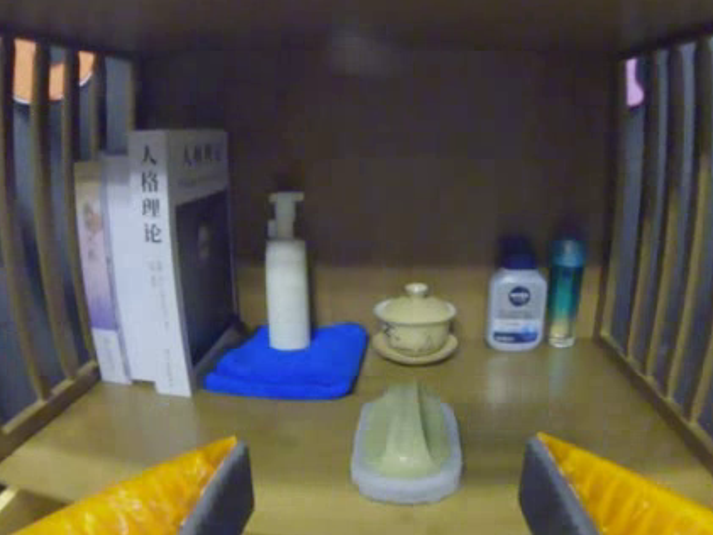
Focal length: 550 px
(1) Please compare the surface at x=39, y=503 and the surface at x=415, y=43 and say which is nearer to the camera.
Solution: The surface at x=39, y=503.
(2) Less than 70 cm from the camera: is that where the folded blue cloth @ x=295, y=364 is? Reply YES or NO.
Solution: YES.
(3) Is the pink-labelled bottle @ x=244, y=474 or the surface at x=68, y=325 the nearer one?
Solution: No pink-labelled bottle in view.
(4) What's the depth to the saucer @ x=403, y=359?
Solution: 55.1 cm.
(5) Under 30 cm from the camera, the white pump bottle @ x=290, y=276? Reply YES or NO.
Solution: NO.
